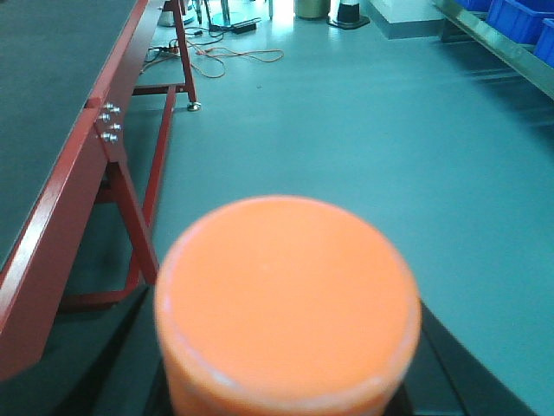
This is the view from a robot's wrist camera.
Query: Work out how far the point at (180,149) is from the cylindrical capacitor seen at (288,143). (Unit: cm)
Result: I can't see the cylindrical capacitor here.
Query: Locate an orange cylinder and estimate the distance from the camera (cm).
Result: (285,294), 7.6 centimetres
